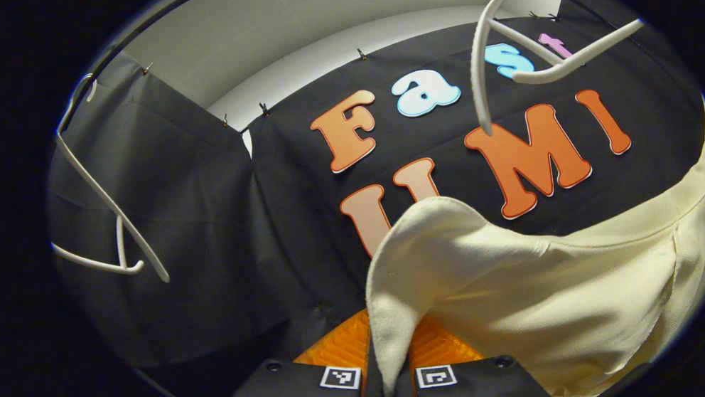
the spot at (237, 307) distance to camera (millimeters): 560
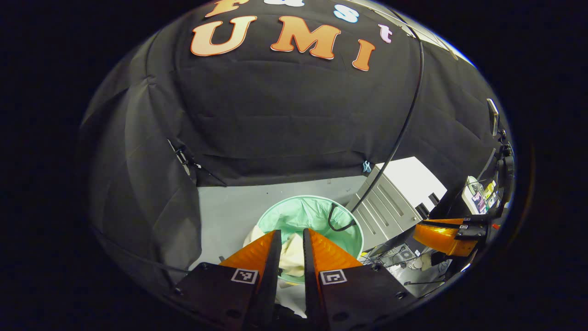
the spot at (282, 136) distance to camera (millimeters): 836
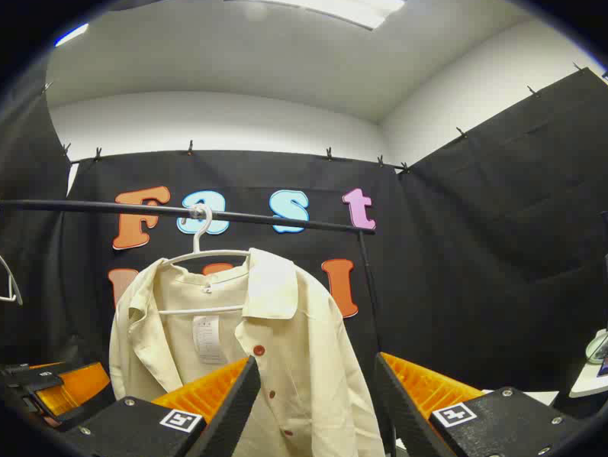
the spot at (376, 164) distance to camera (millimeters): 1631
